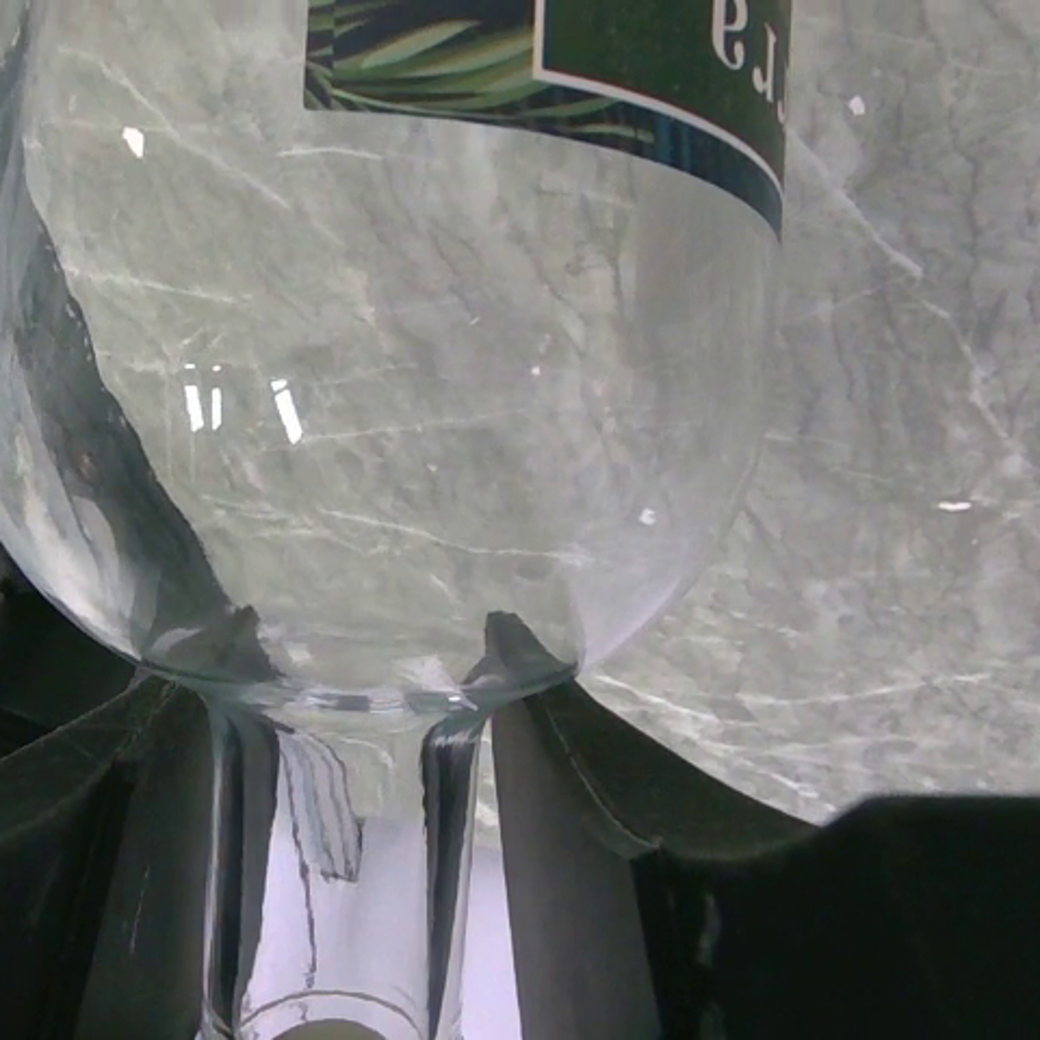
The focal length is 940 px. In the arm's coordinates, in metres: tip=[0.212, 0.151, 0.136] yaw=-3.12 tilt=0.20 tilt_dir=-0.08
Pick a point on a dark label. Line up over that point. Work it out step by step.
Dark label: pixel (646, 76)
Going straight down, the gripper lands at: (368, 633)
Gap right in the picture ≈ 0.026 m
Gap up in the picture ≈ 0.091 m
Picture right, in the arm's axes = (cos(yaw), sin(yaw)) = (cos(-3.12), sin(-3.12)) = (-1.000, -0.022)
Picture up, in the arm's axes = (-sin(yaw), cos(yaw)) = (0.022, -1.000)
Move = gap right · picture right + gap up · picture up = 0.026 · (-1.000, -0.022) + 0.091 · (0.022, -1.000) = (-0.024, -0.092) m
New position = tip + move = (0.212, 0.151) + (-0.024, -0.092) = (0.188, 0.059) m
Length of the move = √((-0.024)² + (-0.092)²) = 0.095 m
Lined up already (within 0.02 m)? 0.095 ≥ 0.02, so no
